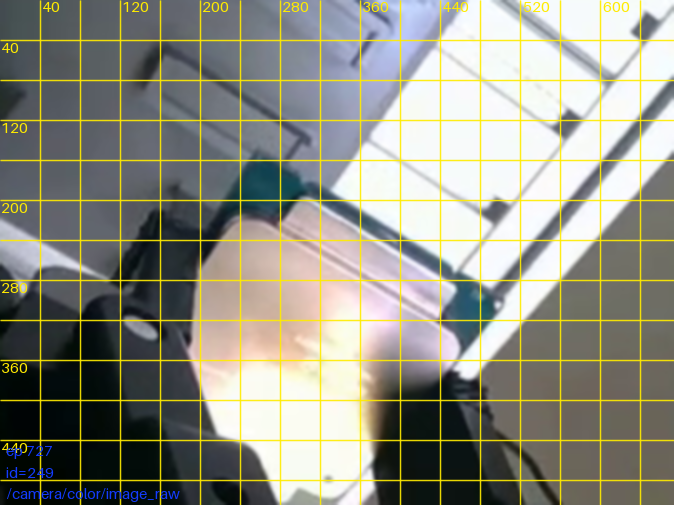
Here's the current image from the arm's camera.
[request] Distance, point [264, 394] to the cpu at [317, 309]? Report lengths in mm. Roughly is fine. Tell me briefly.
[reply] Straight-line distance, point [264, 394] to the cpu at [317, 309]: 17 millimetres.
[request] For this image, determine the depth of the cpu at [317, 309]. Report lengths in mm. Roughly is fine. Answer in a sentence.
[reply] The distance from the camera to the cpu at [317, 309] is 142 millimetres.
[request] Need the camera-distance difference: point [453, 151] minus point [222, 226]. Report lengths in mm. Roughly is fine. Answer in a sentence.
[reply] Point [453, 151] is more remote from the camera than point [222, 226] by 223 millimetres.
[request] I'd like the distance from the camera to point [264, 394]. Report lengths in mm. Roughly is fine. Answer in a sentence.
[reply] The depth of point [264, 394] is 148 millimetres.
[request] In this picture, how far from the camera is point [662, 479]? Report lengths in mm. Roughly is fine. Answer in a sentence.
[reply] From the viewpoint of this photo, point [662, 479] is 1438 millimetres away.
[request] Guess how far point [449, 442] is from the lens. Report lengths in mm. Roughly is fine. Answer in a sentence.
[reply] From where the picture was taken, point [449, 442] is about 141 millimetres away.
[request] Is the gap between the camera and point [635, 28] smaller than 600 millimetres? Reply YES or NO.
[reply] YES
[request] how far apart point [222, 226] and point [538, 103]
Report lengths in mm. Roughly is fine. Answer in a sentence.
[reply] The direct distance between point [222, 226] and point [538, 103] works out to 239 millimetres.
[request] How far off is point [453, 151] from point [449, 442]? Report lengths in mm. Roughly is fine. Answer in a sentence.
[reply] The Euclidean distance from point [449, 442] to point [453, 151] measures 229 millimetres.
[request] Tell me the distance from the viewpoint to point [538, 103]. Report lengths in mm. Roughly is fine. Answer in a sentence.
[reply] The picture puts point [538, 103] at a depth of 354 millimetres.
